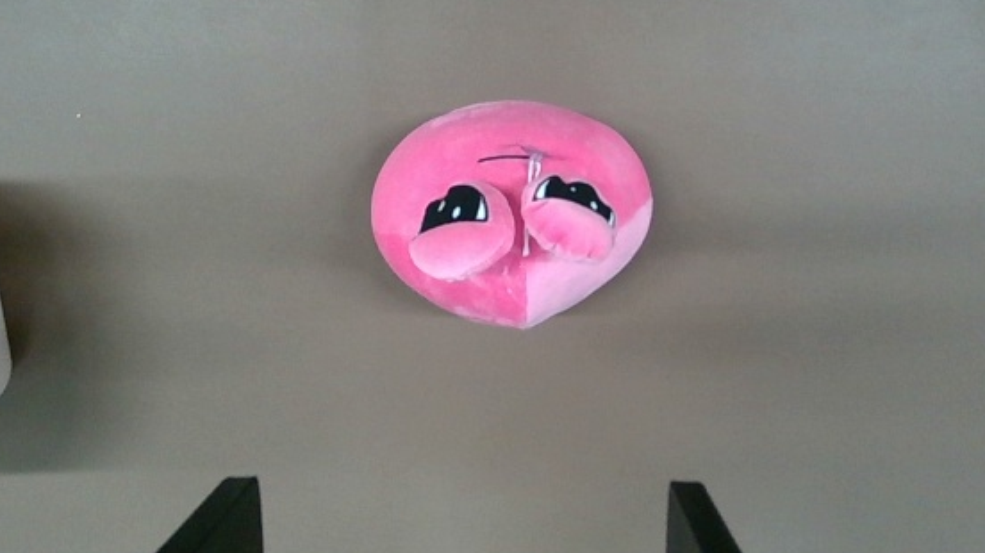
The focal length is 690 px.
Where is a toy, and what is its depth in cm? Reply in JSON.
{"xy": [511, 207], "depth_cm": 40.7}
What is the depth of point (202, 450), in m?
0.601
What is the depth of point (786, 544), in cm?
63.5
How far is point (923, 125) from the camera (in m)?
0.543
